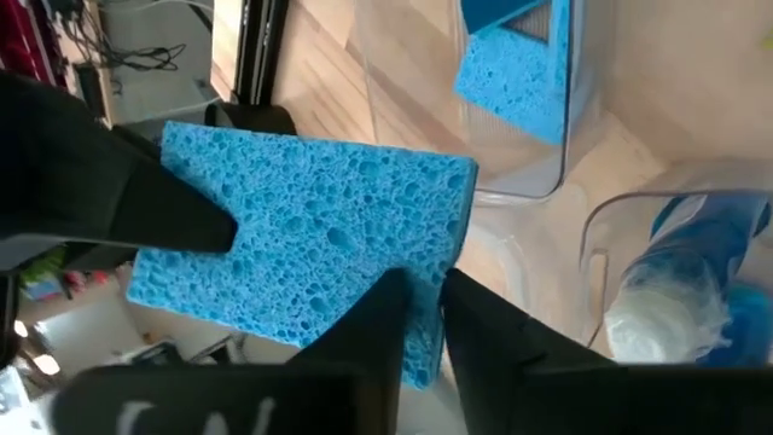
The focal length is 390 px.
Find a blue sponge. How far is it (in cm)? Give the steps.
Location: (350, 210)
Edge pixels: (281, 340), (321, 140)
Size in pixels = √((321 - 281)² + (340 - 140)²) = 204 px
Actual size ≈ 6.2 cm
Distance = focal length × actual size / size in pixels = 390 × 6.2 / 204 = 11.9 cm
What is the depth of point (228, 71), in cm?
66.4
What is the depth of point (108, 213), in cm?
11.7
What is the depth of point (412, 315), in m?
0.105
